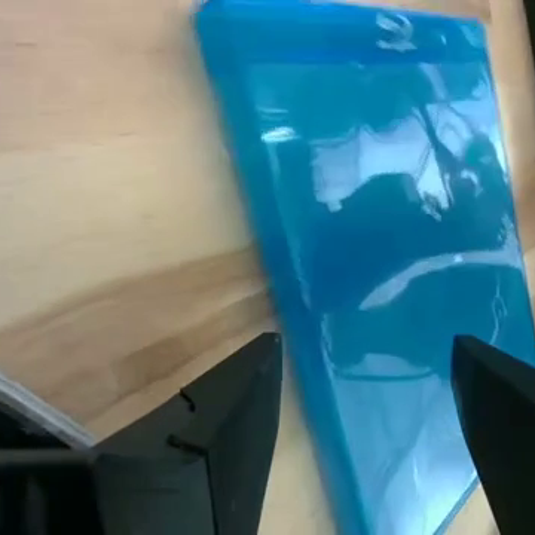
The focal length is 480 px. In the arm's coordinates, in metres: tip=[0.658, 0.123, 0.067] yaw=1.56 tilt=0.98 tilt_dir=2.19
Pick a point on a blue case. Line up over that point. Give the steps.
Blue case: pixel (354, 86)
Spot straight below the gripper: (290, 355)
Gap right in the image ≈ 0.013 m
Gap up in the image ≈ 0.077 m
Image right, in the arm's axes = (cos(yaw), sin(yaw)) = (cos(1.56), sin(1.56)) = (0.011, 1.000)
Image up, in the arm's axes = (-sin(yaw), cos(yaw)) = (-1.000, 0.011)
Move = gap right × image right + gap up × image up = 0.013 × (0.011, 1.000) + 0.077 × (-1.000, 0.011) = (-0.077, 0.014) m
Goal = tip + move = (0.658, 0.123) + (-0.077, 0.014) = (0.581, 0.137) m
Distance to move = √((-0.077)² + 0.014²) = 0.078 m
Lined up before moving (within 0.02 m)? 0.078 ≥ 0.02, so no
